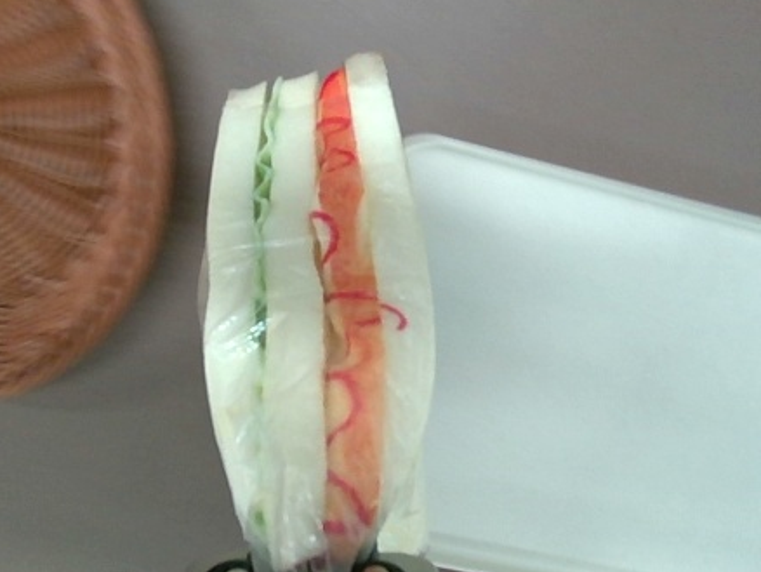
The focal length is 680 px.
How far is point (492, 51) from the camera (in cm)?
34.9
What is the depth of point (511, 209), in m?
0.373
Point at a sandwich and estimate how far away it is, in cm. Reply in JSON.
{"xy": [318, 332], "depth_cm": 12.8}
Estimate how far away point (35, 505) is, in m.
0.435
